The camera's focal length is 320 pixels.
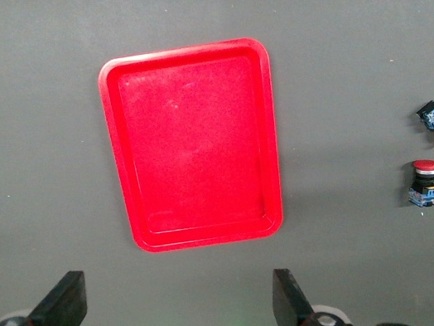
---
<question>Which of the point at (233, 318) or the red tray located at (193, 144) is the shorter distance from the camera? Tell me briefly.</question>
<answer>The red tray located at (193, 144) sits closer.</answer>
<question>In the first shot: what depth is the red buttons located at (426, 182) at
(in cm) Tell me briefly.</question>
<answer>The red buttons located at (426, 182) sit about 57 centimetres away.</answer>
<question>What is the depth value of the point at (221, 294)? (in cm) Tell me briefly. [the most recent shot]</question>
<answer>Estimated at 63 centimetres.</answer>
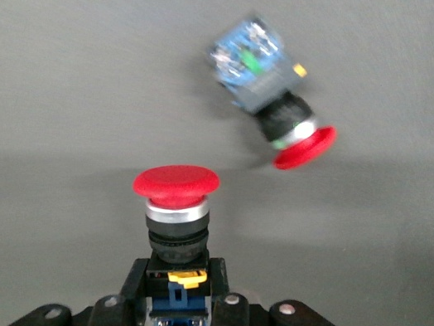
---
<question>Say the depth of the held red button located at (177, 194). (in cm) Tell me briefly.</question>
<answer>Maybe 13 centimetres.</answer>
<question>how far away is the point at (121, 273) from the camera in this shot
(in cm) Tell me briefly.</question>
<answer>About 22 centimetres from the camera.</answer>
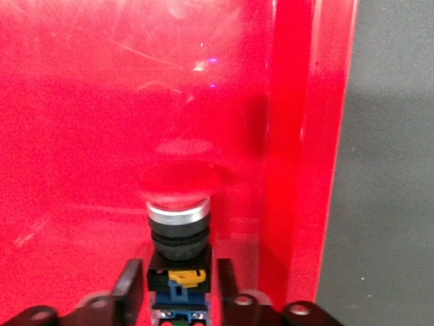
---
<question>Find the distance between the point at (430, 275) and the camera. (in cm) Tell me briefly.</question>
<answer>Approximately 18 centimetres.</answer>
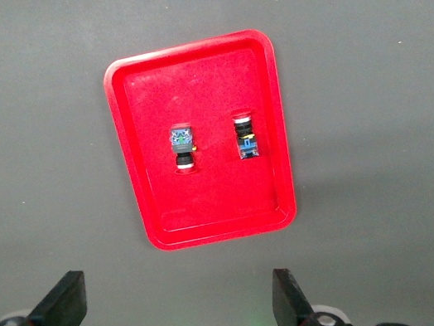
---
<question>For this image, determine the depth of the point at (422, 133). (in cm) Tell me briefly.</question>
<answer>About 56 centimetres.</answer>
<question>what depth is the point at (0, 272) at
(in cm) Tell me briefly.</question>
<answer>Roughly 59 centimetres from the viewpoint.</answer>
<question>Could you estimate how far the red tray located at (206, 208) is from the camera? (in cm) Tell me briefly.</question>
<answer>That's 58 centimetres.</answer>
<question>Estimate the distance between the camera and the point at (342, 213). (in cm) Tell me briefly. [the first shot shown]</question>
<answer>About 60 centimetres from the camera.</answer>
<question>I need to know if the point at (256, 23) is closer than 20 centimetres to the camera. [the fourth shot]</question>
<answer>No</answer>
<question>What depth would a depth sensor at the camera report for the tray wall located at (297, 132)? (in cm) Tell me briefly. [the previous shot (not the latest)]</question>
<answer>The tray wall located at (297, 132) sits about 13 centimetres away.</answer>
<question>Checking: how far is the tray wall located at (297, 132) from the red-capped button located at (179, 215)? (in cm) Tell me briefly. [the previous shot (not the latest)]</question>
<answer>Straight line: 6 centimetres.</answer>
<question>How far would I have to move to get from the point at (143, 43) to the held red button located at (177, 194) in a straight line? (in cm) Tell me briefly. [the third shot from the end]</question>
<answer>I get 10 centimetres.</answer>
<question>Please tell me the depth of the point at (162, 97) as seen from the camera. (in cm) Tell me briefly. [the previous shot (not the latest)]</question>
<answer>The camera is 15 centimetres from the point at (162, 97).</answer>
